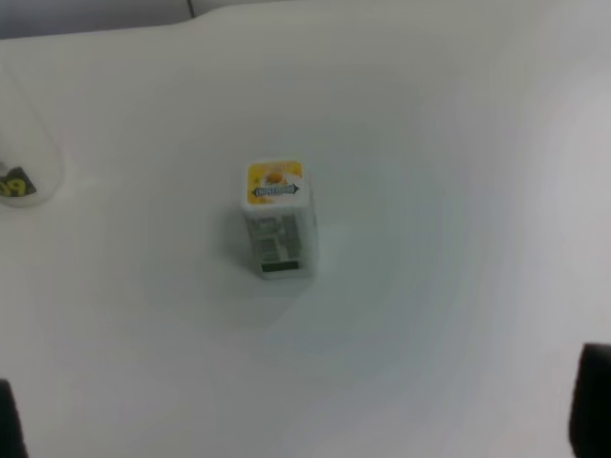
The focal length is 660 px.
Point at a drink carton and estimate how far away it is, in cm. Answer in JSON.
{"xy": [276, 218], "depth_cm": 39.0}
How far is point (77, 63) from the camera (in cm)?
58.9
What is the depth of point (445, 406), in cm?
38.9
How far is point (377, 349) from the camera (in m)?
0.41
